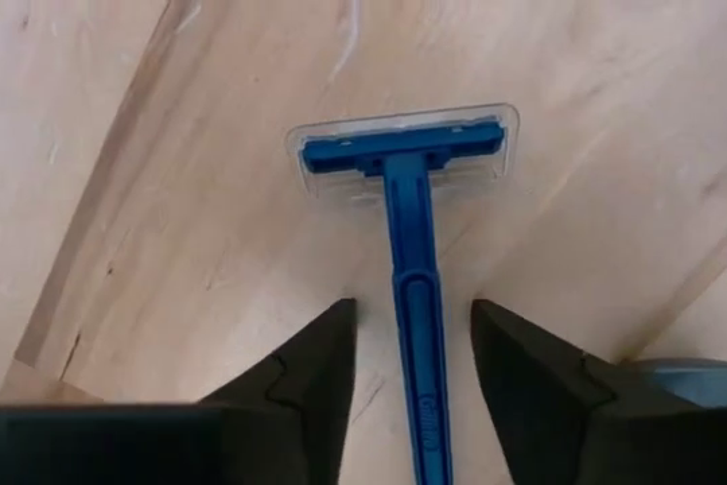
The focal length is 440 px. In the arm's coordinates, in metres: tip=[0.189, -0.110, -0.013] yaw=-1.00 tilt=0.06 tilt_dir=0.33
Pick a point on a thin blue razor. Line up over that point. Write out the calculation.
Thin blue razor: pixel (412, 270)
Where the gripper would land: (416, 322)
Error right in the picture ≈ -0.003 m
Error up in the picture ≈ 0.021 m
Picture right, in the arm's axes = (cos(yaw), sin(yaw)) = (cos(-1.00), sin(-1.00)) = (0.540, -0.841)
Picture up, in the arm's axes = (-sin(yaw), cos(yaw)) = (0.841, 0.540)
Move = error right · picture right + error up · picture up = -0.003 · (0.540, -0.841) + 0.021 · (0.841, 0.540) = (0.016, 0.014) m
Target = tip + move = (0.189, -0.110) + (0.016, 0.014) = (0.205, -0.096) m
Distance to move = √(0.016² + 0.014²) = 0.021 m
Lined up already (within 0.02 m)? 0.021 ≥ 0.02, so no
